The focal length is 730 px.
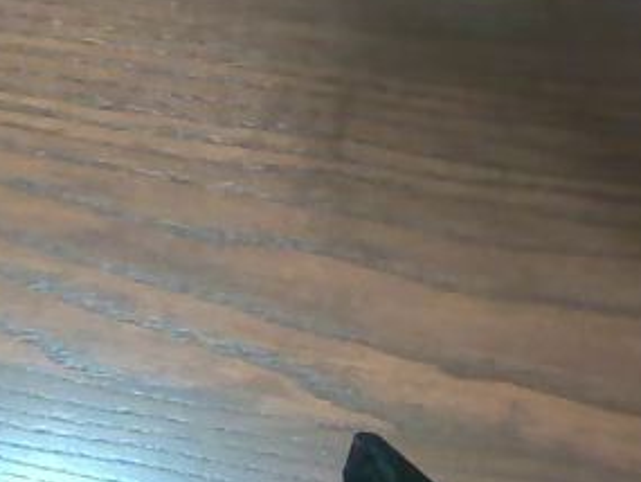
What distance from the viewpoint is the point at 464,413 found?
24.5 cm

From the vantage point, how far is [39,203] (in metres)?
0.235

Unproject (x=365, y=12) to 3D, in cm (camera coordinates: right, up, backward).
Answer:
(1.4, 7.6, -25.0)

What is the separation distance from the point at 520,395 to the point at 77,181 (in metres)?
0.158

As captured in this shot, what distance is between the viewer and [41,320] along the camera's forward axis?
0.764ft

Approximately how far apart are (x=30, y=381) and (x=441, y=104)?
164mm

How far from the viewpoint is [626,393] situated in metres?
0.251

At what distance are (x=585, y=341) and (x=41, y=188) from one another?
0.182 metres

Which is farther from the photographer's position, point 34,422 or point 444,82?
point 444,82

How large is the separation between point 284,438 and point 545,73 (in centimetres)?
14.5

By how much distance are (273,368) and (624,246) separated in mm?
117

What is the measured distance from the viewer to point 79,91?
0.239 m

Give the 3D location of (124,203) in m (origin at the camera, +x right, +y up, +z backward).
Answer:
(-0.066, 0.012, -0.238)

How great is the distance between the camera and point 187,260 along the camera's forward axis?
0.785ft

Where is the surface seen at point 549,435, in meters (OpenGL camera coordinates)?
(0.069, -0.060, -0.248)

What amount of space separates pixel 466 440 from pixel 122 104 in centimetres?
15.5

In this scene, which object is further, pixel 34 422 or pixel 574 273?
pixel 574 273

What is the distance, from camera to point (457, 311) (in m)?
0.247

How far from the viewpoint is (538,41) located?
255mm

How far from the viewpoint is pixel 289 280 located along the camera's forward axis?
24.2 cm
